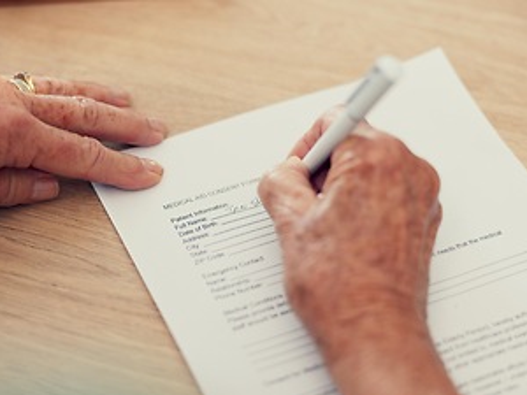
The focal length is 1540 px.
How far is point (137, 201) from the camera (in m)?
1.114
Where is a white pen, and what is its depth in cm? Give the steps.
Pixel: (353, 111)
Endpoints: (308, 169), (396, 60)
Size in the image = √((396 − 308)² + (169 − 60)²) = 140 px
Actual size ≈ 9.0 cm
Distance from the camera = focal length × actual size / size in the image = 1540 × 9.0 / 140 = 99.0 cm
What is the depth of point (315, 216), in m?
1.025
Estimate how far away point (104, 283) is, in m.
1.068
